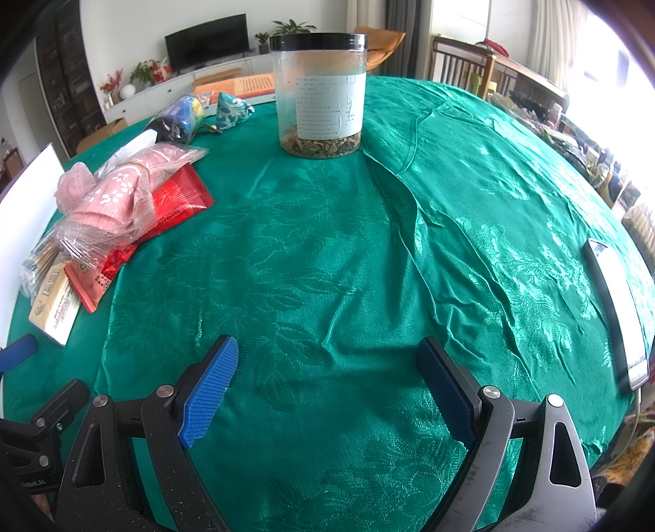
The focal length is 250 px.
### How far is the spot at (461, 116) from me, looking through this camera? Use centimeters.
31.2 cm

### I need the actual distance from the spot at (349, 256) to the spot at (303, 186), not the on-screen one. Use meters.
0.076 m

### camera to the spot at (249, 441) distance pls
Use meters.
0.090 m

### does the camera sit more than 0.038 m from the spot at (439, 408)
Yes

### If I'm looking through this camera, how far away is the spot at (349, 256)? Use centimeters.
14.8 cm

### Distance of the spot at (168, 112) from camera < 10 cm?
No

